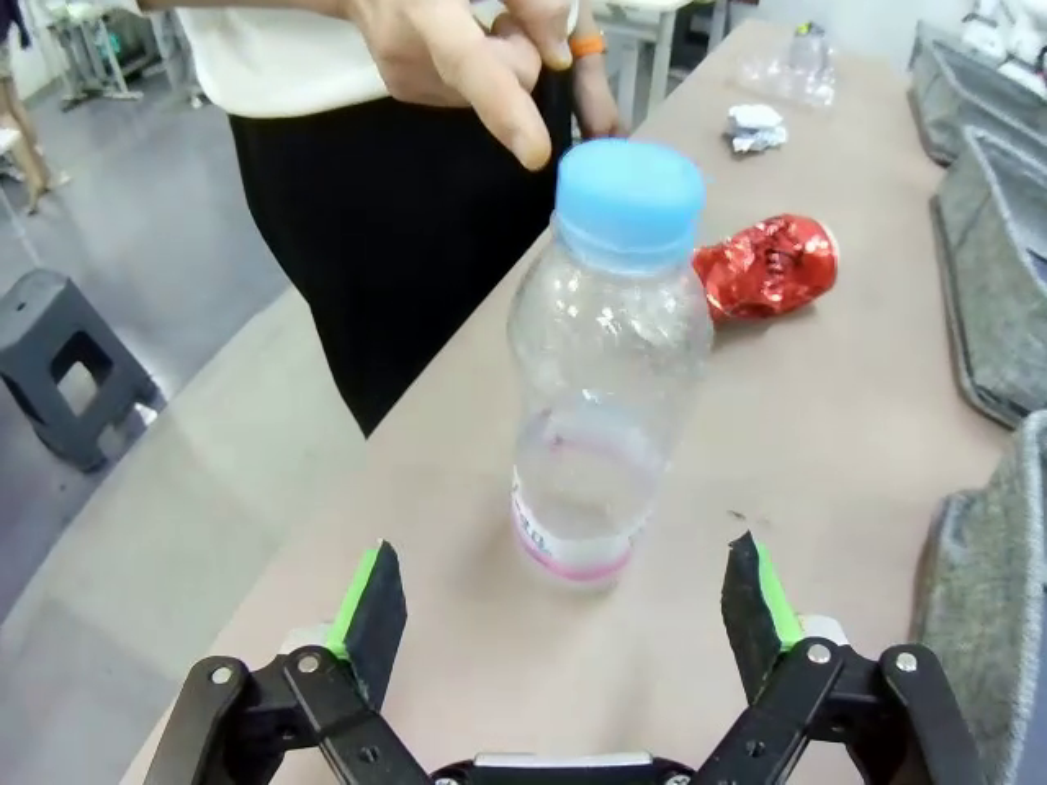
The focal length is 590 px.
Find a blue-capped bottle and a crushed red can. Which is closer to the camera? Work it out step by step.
Blue-capped bottle: at (609, 319), depth ≈ 12.6 cm
Crushed red can: at (776, 265), depth ≈ 30.9 cm
Depths: 12.6 < 30.9
Answer: blue-capped bottle
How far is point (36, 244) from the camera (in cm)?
200.4
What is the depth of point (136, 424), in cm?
138.6
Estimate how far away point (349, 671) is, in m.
0.098
